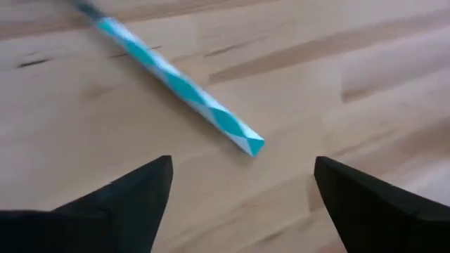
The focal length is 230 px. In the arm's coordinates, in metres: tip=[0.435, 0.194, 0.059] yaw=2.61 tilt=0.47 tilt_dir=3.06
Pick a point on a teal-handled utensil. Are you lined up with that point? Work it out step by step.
Teal-handled utensil: at (183, 83)
Spot straight below the gripper: (209, 145)
Error right in the image ≈ -0.019 m
Error up in the image ≈ 0.042 m
Image right, in the arm's axes = (cos(yaw), sin(yaw)) = (cos(2.61), sin(2.61)) = (-0.862, 0.507)
Image up, in the arm's axes = (-sin(yaw), cos(yaw)) = (-0.507, -0.862)
Move = error right × image right + error up × image up = -0.019 × (-0.862, 0.507) + 0.042 × (-0.507, -0.862) = (-0.005, -0.046) m
New position = tip + move = (0.435, 0.194) + (-0.005, -0.046) = (0.430, 0.148) m
Length of the move = √((-0.005)² + (-0.046)²) = 0.046 m
Lined up (within 0.02 m)? 0.046 ≥ 0.02, so no
